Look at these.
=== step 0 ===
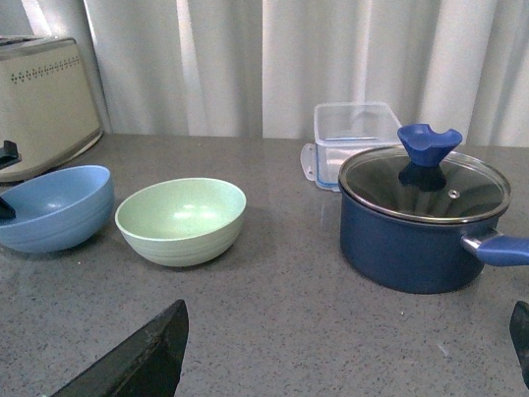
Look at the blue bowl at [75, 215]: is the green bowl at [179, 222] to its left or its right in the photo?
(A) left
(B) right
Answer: (B)
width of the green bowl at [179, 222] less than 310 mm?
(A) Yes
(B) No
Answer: (A)
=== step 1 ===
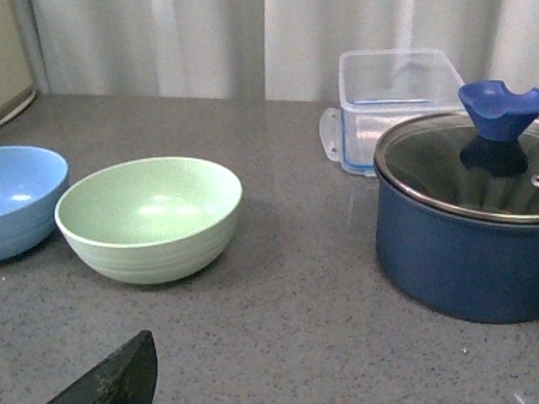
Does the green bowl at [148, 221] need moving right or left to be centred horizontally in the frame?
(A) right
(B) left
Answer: (A)
